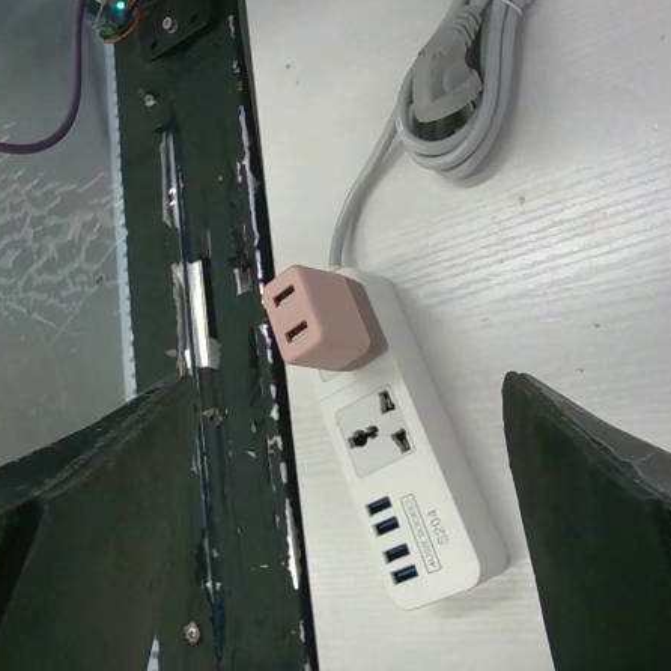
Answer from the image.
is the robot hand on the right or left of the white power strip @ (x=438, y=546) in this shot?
left

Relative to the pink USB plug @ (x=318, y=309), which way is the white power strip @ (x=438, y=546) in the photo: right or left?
right

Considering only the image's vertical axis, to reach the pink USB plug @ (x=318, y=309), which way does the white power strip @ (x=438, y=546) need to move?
up

